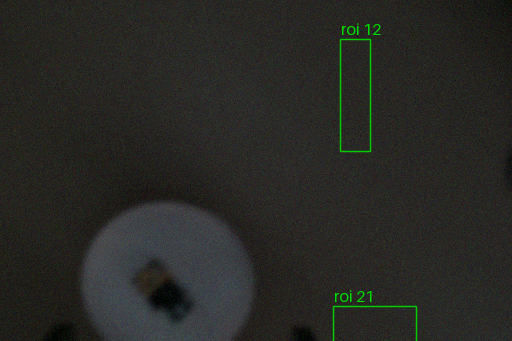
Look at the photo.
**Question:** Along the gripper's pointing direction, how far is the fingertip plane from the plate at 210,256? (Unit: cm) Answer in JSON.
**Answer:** {"estimate_cm": 24.1}

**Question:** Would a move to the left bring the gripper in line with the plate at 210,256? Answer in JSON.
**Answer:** {"estimate": false}

